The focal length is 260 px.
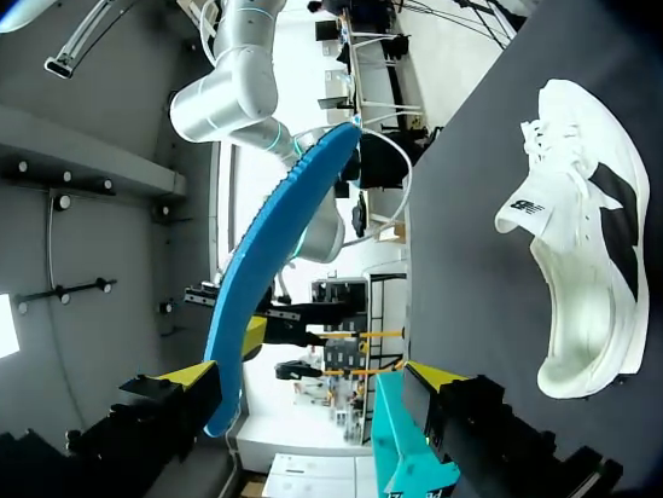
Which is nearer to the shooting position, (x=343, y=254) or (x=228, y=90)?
(x=228, y=90)

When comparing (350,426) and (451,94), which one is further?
(350,426)

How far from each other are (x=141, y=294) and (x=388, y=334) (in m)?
2.77

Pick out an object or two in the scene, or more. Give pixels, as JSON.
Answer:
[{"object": "shoe", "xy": [586, 265]}]

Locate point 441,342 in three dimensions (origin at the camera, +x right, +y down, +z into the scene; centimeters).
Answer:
(30.1, 24.5, 61.0)

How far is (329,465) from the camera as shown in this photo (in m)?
2.41

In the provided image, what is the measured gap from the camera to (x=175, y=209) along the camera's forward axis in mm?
2941

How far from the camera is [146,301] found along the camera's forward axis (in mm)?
2430

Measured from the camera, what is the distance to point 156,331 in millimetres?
2536

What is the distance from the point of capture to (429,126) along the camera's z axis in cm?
244.5

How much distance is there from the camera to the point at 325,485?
205.2cm

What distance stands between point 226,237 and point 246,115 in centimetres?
290.0

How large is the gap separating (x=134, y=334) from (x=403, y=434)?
296.7cm

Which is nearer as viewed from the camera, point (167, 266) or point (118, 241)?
point (118, 241)

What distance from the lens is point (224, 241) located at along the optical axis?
116.85 inches

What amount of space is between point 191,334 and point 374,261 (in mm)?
2691

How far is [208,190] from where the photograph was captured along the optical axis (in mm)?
2976

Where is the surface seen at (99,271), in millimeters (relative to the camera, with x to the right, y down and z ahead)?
(-2216, 160, 1690)
